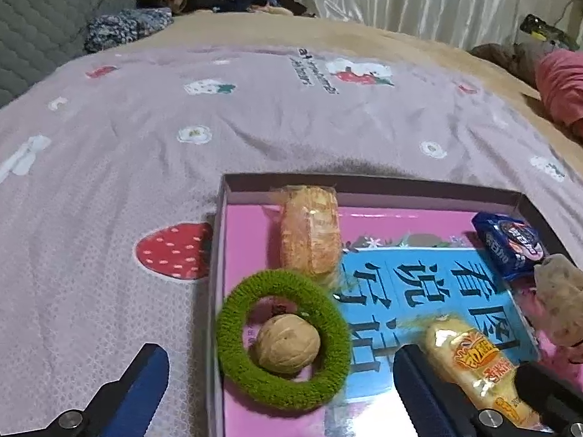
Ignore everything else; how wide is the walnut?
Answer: Roughly 3.4 cm
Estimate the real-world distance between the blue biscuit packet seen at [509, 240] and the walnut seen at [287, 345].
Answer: Roughly 21.0 cm
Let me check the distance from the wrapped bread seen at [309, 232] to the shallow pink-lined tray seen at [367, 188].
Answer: Roughly 8.8 cm
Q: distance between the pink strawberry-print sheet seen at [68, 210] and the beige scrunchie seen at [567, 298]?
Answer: Roughly 38.7 cm
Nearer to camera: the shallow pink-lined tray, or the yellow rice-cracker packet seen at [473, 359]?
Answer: The yellow rice-cracker packet
